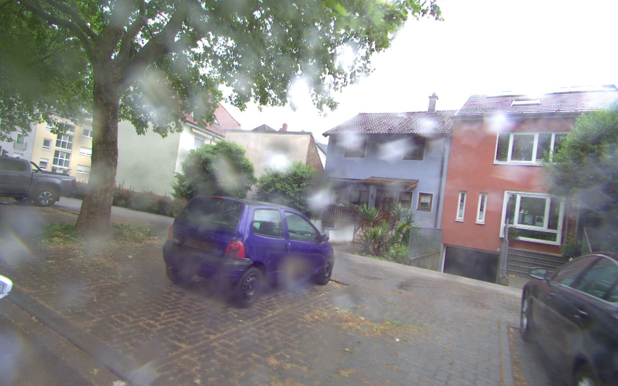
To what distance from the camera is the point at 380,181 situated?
16.1 m

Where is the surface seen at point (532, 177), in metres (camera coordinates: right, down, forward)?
(9.86, -1.05, 14.10)

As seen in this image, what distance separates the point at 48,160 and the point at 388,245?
2067 inches

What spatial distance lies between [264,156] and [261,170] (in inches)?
38.6

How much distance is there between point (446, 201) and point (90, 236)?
1462cm

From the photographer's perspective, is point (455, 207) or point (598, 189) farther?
point (455, 207)

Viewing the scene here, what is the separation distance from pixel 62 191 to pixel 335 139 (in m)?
13.9

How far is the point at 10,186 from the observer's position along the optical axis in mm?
12227

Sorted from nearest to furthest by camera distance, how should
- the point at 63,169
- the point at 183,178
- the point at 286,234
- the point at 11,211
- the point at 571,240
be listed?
the point at 286,234 < the point at 11,211 < the point at 571,240 < the point at 183,178 < the point at 63,169

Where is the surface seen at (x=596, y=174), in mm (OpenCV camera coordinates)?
(7722, -713, 8567)

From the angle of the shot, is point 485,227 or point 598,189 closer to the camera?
point 598,189

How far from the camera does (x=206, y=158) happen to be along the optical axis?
1717 cm

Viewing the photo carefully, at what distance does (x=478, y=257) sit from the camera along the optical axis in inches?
597

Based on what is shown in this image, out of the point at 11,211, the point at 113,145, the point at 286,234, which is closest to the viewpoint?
the point at 286,234

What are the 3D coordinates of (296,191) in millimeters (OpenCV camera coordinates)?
(-760, -529, 17352)

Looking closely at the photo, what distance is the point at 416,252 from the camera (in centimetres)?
1113

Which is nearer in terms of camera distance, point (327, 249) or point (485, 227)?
point (327, 249)

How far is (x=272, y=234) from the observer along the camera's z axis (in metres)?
5.03

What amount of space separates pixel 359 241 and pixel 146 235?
9.80m

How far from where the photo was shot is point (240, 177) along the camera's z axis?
1781 centimetres

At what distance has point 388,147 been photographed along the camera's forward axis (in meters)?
17.6

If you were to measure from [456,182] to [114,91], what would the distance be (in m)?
14.5

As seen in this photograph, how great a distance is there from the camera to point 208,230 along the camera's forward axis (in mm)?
4407
